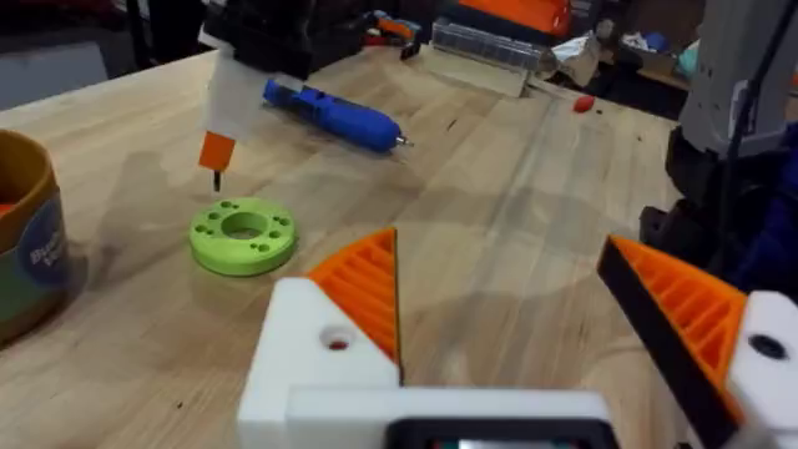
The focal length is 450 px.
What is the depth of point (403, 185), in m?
0.527
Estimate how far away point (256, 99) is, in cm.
29.6
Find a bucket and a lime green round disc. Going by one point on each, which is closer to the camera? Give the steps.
Bucket: at (34, 263), depth ≈ 28.1 cm
Lime green round disc: at (242, 232), depth ≈ 41.4 cm
Compare the depths: 28.1 < 41.4
Answer: bucket
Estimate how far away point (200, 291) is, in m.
0.356
